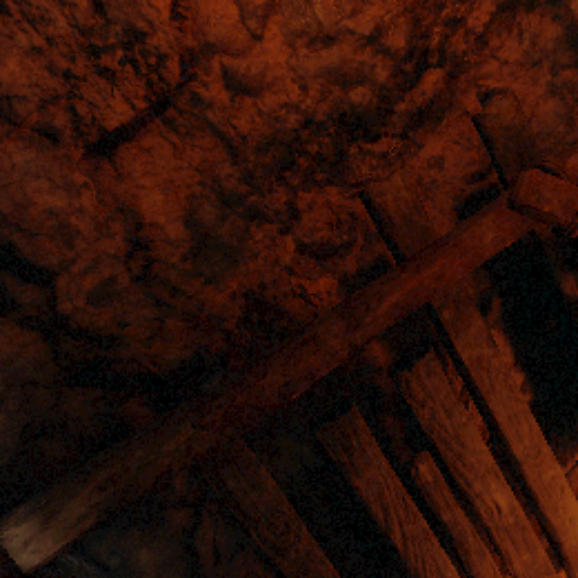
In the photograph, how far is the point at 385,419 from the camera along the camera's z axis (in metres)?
3.98

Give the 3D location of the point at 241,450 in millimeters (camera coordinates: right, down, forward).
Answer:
(-208, 770, 3316)

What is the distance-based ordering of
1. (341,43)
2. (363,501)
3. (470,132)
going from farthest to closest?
(470,132) → (341,43) → (363,501)

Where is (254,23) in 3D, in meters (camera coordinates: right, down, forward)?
(-0.14, -1.24, 3.59)

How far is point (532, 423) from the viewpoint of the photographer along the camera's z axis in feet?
12.1

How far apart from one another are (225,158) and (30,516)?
6.15 ft

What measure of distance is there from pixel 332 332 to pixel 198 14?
1604mm

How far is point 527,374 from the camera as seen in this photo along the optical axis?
4.20 metres

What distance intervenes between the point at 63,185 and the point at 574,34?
2.92 meters

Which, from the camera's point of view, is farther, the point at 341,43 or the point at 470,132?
the point at 470,132

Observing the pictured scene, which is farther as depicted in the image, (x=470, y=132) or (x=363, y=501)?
(x=470, y=132)

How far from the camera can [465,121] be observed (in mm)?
3983

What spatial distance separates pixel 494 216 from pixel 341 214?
0.83m

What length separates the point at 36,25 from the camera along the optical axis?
3.53 metres

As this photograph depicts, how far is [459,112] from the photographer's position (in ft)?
13.0

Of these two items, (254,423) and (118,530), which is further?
(118,530)

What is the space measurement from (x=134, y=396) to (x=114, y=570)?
99 centimetres

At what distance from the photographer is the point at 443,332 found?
354 centimetres

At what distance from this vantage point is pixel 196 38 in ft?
11.6

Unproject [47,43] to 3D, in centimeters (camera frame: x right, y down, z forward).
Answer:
(-107, -110, 354)

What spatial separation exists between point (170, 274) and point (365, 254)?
1017 mm

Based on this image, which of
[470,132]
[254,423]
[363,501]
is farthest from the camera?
[470,132]

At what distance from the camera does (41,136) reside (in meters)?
3.58
